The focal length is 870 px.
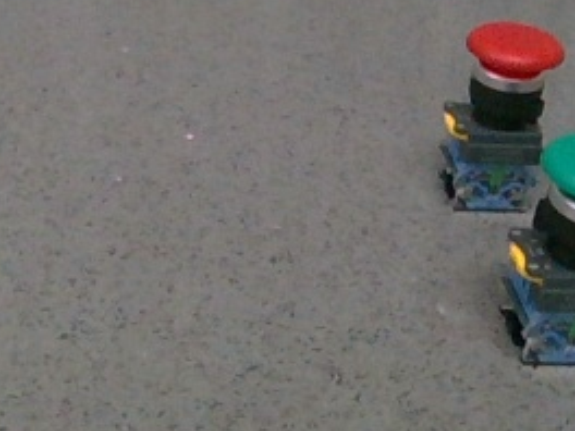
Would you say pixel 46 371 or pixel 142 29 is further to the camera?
pixel 142 29

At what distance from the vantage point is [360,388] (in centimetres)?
30.5

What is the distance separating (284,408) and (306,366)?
0.02 meters

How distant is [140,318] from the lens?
0.32 m

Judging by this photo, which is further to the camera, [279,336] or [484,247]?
[484,247]

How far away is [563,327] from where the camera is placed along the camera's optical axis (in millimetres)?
314

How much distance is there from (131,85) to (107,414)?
0.770 ft

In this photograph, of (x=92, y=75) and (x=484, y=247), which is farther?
(x=92, y=75)

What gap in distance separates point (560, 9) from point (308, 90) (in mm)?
230

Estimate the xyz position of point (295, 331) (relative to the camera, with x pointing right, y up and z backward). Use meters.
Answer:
(0.002, -0.042, -0.325)

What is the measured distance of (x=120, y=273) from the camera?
13.53 inches

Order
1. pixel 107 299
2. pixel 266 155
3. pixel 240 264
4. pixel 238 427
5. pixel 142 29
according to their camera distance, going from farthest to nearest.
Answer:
pixel 142 29 → pixel 266 155 → pixel 240 264 → pixel 107 299 → pixel 238 427

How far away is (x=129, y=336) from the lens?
31.4 centimetres

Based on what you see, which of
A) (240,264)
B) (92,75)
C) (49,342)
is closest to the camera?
(49,342)

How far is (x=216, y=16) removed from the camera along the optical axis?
566 mm

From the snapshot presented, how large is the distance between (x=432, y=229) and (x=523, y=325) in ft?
0.25

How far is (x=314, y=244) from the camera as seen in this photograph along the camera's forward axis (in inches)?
14.52

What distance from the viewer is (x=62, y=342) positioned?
30.9 cm

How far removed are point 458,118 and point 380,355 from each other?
0.12m

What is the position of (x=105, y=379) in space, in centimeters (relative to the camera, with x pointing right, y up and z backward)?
(-6.2, -5.5, -29.7)

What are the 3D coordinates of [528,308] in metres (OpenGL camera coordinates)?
(0.081, -0.031, -0.316)

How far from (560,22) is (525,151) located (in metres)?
0.24

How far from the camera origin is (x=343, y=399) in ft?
0.99
